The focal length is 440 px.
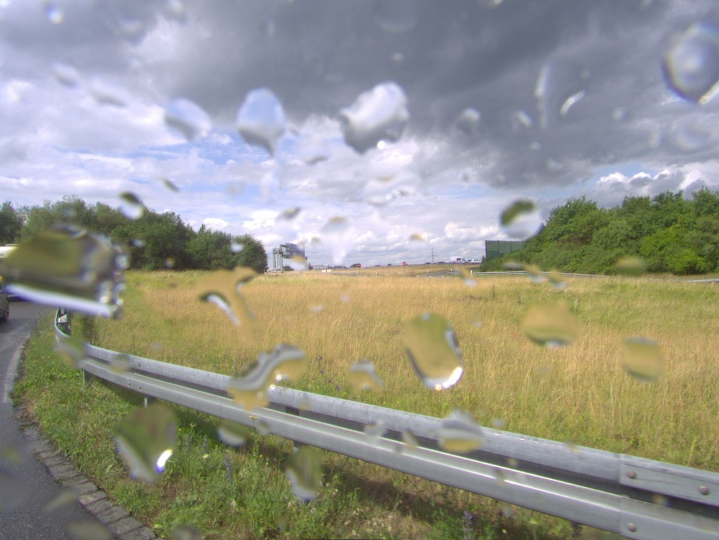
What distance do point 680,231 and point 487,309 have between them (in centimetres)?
4233

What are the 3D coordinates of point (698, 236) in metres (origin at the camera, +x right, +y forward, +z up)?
(34.09, 45.94, 3.23)

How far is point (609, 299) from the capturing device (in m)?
25.3

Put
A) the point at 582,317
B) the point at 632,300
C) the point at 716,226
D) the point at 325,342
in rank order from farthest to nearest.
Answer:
the point at 716,226, the point at 632,300, the point at 582,317, the point at 325,342

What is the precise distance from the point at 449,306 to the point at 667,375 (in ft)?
44.5

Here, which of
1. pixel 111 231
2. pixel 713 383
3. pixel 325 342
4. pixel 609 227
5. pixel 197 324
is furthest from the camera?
pixel 111 231

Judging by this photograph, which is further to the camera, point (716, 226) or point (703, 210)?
point (703, 210)

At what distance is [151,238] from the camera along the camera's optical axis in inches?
2547

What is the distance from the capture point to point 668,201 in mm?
56775

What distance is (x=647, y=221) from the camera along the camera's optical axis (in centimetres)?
5466

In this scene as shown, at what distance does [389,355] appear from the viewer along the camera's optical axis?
356 inches

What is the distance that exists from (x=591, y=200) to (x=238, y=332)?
75.3 metres

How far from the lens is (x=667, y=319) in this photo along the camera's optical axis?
17987mm

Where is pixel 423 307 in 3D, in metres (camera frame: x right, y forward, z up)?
(2.84, 19.75, -1.59)

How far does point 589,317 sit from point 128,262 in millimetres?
66199

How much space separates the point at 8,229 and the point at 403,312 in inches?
2873

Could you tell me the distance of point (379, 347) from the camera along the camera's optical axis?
32.0 feet

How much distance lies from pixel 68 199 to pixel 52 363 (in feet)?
242

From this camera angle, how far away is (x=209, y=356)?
323 inches

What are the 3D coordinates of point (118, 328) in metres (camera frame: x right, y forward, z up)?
(-6.67, 11.93, -1.55)

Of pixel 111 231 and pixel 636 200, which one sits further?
pixel 111 231

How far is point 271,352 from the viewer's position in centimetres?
854

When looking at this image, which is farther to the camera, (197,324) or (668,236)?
(668,236)
